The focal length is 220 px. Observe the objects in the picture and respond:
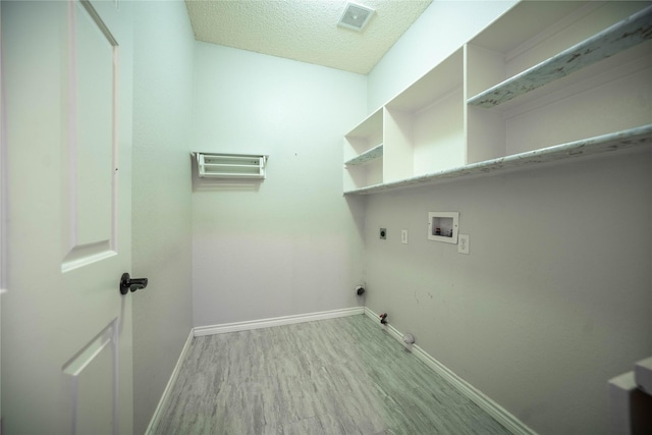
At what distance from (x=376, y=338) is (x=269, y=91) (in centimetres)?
260

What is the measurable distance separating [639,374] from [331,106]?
2578mm

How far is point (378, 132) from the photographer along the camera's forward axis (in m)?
2.29

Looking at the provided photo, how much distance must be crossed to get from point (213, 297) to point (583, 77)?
279 centimetres

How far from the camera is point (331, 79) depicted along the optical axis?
2.45 meters

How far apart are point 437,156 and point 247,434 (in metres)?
2.02

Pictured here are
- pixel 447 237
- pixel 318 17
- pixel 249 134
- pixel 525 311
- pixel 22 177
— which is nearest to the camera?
pixel 22 177

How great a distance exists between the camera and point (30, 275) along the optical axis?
432 mm

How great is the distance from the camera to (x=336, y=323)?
2326 millimetres

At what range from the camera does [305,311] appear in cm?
237

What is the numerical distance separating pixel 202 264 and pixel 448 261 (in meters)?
2.10

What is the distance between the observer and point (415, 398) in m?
1.36

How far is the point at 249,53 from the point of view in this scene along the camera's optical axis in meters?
2.20

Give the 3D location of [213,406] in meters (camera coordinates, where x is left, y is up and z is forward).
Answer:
(0.66, -1.12, 1.32)

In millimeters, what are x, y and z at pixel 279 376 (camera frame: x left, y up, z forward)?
(324, -1111, 1559)

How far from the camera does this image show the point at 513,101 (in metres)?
1.11

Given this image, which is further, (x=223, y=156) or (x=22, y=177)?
(x=223, y=156)

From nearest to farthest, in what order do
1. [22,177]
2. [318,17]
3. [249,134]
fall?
[22,177]
[318,17]
[249,134]

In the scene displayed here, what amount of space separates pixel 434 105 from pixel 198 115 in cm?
203

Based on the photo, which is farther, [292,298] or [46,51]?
[292,298]

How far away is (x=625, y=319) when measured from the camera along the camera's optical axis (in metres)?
0.82

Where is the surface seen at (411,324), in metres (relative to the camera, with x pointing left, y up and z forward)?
(-0.70, -0.88, 1.84)

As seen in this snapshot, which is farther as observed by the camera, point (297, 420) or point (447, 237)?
point (447, 237)
